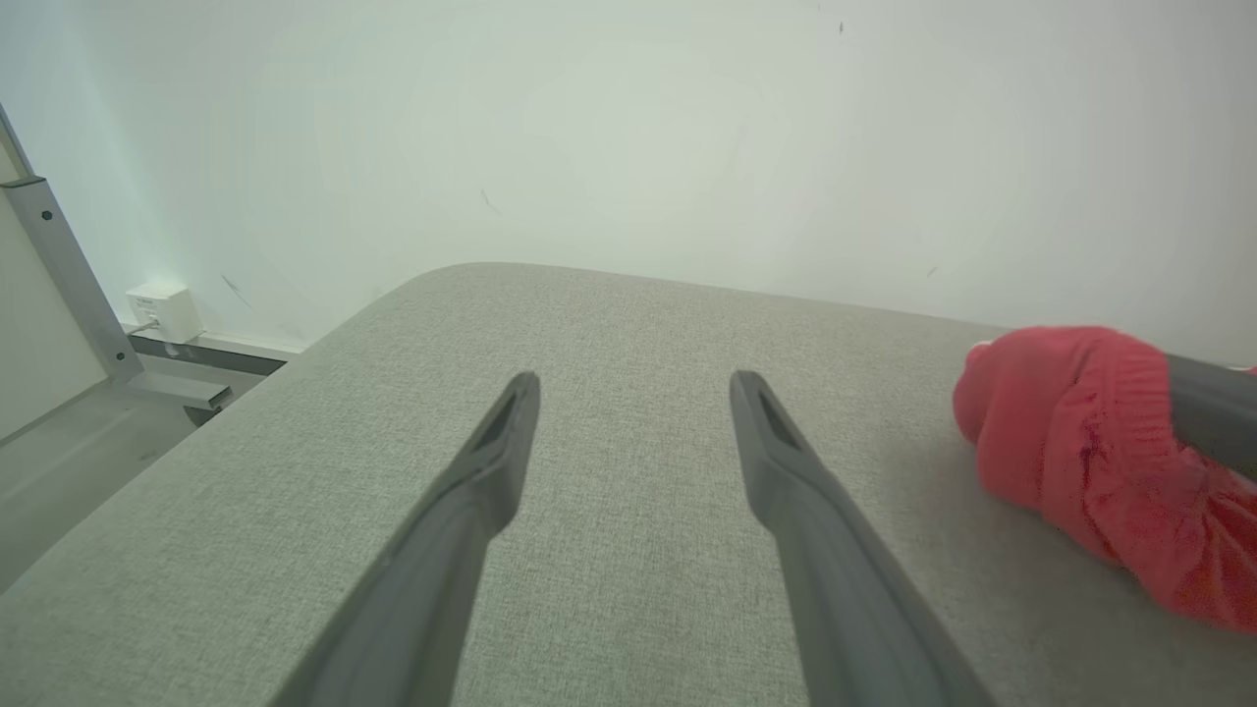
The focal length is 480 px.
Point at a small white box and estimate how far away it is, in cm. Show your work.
Pixel: (159, 300)
Edges: (154, 284), (176, 341)
Apparent size = √((176 − 154)² + (341 − 284)²) = 61 px
Real size ≈ 9.8 cm
Depth = focal length × real size ÷ apparent size = 480 × 9.8 ÷ 61 = 77.1 cm
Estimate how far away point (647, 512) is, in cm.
22.8
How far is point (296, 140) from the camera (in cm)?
61.4
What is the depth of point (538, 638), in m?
0.183
